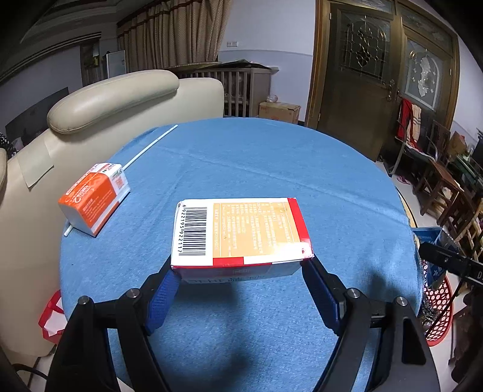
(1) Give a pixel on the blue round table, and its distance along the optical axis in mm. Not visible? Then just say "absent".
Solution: (x=272, y=168), 407 millimetres
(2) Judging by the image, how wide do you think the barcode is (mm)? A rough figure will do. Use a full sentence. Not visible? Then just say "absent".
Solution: The width of the barcode is 16 millimetres.
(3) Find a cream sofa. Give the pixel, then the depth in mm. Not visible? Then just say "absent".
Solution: (x=111, y=99), 379 millimetres
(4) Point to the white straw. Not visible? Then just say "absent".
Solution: (x=148, y=147)
